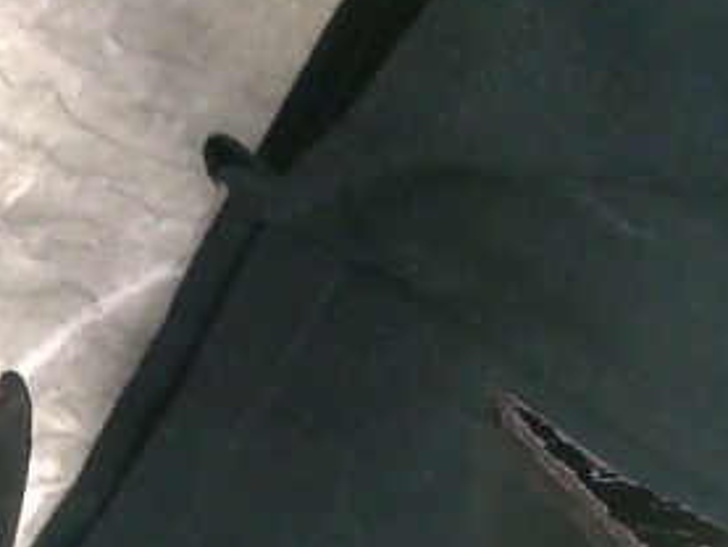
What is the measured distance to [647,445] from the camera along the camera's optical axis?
23.0 cm

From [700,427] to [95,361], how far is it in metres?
0.13

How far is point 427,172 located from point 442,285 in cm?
2.3

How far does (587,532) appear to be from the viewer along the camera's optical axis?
9.4 centimetres

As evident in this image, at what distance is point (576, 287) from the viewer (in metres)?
0.21

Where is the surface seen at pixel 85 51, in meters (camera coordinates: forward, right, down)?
(0.172, -0.047, -0.038)

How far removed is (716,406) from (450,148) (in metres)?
0.09

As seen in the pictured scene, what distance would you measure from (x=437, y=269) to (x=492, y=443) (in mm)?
68

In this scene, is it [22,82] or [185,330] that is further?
[185,330]

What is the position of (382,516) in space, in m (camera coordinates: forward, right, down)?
(0.219, 0.004, 0.052)

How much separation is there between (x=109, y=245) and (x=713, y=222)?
0.397 ft

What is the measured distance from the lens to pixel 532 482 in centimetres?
11.4

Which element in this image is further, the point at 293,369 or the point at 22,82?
the point at 293,369

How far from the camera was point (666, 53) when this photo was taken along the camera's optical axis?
18.8 cm

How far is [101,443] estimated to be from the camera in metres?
0.20

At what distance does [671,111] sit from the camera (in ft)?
0.64

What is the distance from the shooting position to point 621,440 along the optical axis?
0.23m

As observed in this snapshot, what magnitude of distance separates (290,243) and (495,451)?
0.234 feet

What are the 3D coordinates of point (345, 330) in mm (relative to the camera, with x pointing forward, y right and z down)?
(201, -4, 11)

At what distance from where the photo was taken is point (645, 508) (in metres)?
0.10

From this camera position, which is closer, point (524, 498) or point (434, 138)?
point (524, 498)

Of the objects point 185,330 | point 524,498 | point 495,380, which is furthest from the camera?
point 495,380

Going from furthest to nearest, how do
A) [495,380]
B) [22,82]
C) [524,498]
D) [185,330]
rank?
[495,380]
[185,330]
[22,82]
[524,498]
